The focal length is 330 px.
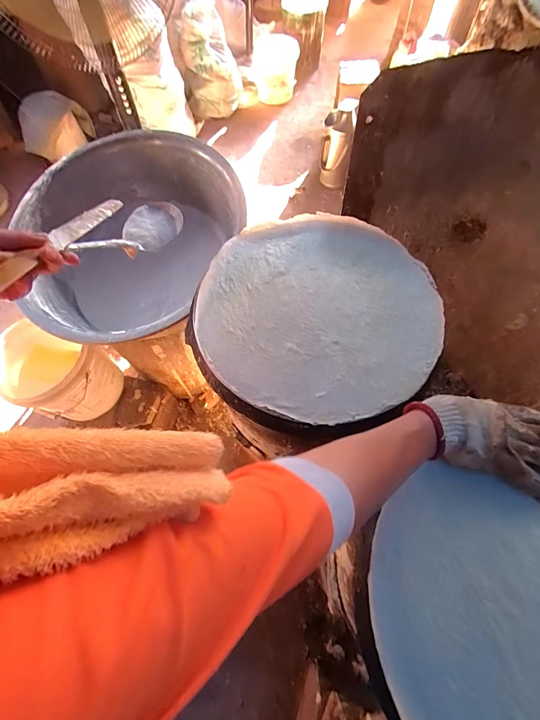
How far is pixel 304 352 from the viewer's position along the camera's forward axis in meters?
0.47

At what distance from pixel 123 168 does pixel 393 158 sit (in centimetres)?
65.7

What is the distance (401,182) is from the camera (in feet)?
2.70

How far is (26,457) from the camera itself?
4.81 inches

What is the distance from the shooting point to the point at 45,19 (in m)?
0.79

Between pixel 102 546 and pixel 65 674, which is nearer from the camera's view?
pixel 65 674

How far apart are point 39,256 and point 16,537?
1.077ft

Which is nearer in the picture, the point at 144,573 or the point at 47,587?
the point at 47,587

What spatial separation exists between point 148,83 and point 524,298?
1971mm

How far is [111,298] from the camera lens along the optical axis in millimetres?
929

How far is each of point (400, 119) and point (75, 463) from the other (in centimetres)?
82.6

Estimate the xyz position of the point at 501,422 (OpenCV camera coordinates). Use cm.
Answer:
(25.7, 7.0, 37.7)

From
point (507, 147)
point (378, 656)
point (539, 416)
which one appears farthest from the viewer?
point (507, 147)

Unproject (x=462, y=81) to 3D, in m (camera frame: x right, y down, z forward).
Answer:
(0.321, -0.468, 0.568)

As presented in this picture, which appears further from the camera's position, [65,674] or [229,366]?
[229,366]

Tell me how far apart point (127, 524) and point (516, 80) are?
79.6cm

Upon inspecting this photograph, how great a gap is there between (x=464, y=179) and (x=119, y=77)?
940 millimetres

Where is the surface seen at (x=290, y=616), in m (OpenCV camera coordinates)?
(0.060, 0.789, 1.017)

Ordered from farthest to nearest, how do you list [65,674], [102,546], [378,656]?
[378,656], [102,546], [65,674]

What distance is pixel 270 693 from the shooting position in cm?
94.0

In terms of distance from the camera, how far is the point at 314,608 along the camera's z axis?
3.302ft

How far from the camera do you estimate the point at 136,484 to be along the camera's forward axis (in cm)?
14.8

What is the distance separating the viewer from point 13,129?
6.195 ft
